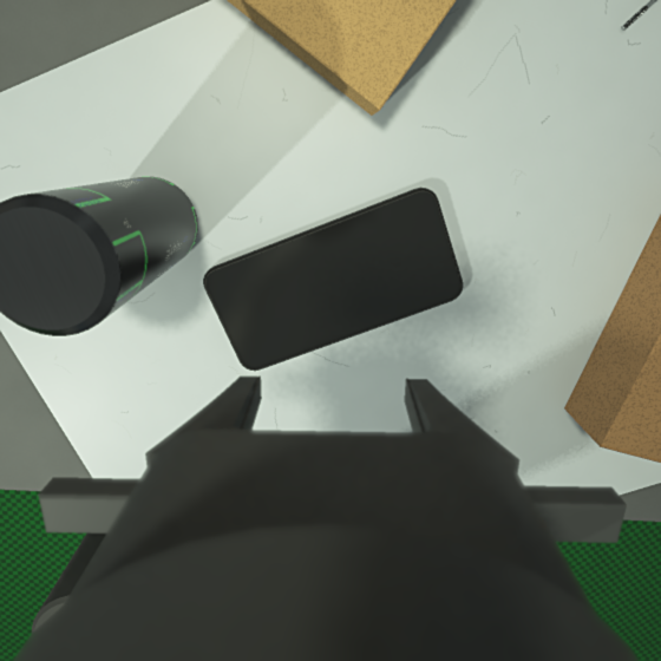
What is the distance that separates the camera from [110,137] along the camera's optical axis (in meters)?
0.29

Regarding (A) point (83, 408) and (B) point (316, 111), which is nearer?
(B) point (316, 111)

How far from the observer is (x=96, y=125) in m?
0.29

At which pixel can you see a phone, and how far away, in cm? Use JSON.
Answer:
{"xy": [336, 280], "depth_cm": 31.6}

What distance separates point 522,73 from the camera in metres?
0.29

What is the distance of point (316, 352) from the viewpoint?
1.116 ft

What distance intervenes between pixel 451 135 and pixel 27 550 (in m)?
1.55

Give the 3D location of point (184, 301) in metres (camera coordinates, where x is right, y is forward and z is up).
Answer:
(-0.093, 0.327, 0.018)

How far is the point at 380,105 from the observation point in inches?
9.73

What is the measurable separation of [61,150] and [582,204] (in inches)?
12.19

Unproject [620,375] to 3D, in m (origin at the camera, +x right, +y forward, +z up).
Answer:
(0.175, 0.309, -0.027)

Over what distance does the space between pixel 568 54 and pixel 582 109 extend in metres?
0.03

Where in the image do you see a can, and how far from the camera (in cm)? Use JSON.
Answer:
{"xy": [89, 250], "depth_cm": 18.2}

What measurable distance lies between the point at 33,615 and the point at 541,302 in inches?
66.33

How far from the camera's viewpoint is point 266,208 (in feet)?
1.01

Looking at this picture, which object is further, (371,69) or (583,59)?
(583,59)

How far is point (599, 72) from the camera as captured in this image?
0.29 meters

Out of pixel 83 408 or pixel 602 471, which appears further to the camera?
pixel 602 471

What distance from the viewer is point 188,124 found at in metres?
0.29

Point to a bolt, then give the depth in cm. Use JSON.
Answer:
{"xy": [637, 14], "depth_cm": 27.4}
